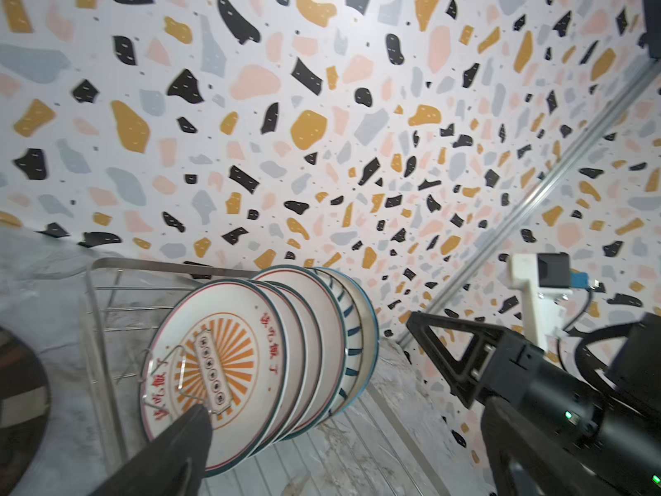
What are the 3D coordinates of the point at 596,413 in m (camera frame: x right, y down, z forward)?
(0.208, 0.121, 0.199)

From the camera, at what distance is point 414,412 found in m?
0.633

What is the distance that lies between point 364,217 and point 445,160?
21.7 centimetres

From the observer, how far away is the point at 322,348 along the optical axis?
0.315 metres

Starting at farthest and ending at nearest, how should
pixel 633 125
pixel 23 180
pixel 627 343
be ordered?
1. pixel 633 125
2. pixel 23 180
3. pixel 627 343

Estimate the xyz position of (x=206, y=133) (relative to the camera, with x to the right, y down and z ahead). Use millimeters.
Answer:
(-188, -162, 442)

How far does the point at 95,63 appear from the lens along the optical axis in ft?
1.201

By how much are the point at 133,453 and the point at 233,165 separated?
14.90 inches

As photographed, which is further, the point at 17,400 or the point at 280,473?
the point at 280,473

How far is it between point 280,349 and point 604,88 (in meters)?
0.937

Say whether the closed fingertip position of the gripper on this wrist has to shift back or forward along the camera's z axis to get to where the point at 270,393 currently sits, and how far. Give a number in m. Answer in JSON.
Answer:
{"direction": "forward", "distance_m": 0.176}

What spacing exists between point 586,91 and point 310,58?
0.684m

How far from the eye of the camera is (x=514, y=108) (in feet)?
2.001

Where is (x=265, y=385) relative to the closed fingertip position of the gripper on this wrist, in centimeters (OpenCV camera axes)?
(-6.9, 7.3, 18.3)

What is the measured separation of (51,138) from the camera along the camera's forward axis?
388mm

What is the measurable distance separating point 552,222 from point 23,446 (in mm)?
1007

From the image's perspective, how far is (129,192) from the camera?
45.0 cm

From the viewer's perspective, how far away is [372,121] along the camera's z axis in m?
0.519

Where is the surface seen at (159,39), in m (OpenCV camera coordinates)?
(-0.213, -0.243, 0.374)

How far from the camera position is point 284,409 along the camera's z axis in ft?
0.912

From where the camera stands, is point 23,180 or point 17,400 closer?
point 17,400

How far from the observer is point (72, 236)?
45.3 cm

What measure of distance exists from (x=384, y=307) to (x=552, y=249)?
18.61 inches

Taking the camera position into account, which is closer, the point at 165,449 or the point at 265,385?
the point at 165,449

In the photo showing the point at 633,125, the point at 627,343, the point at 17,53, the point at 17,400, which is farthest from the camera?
the point at 633,125

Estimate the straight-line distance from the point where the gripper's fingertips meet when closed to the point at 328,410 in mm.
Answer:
244

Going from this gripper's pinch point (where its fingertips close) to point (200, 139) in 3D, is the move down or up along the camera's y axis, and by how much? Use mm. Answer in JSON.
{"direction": "up", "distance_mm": 209}
